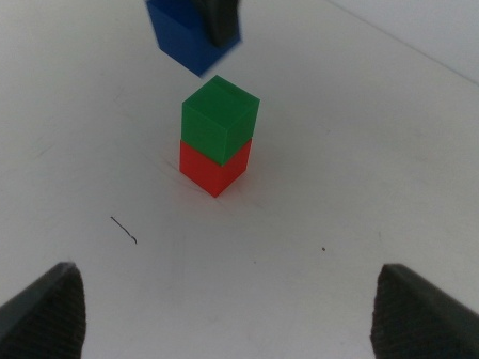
[request] how far is the blue cube at <178, 24> off the gripper centerline, left or right?
[reply] left by 3 centimeters
[request] my fingertips and the green cube at <221, 108>, less than 10 centimeters apart?
[reply] no
[request] What is the vertical displacement of the blue cube at <178, 24> from the gripper axis in the end effector's frame?
[reply] up by 5 centimeters
[request] I want to know how far the blue cube at <178, 24> is from the camera.
[reply] around 34 centimeters
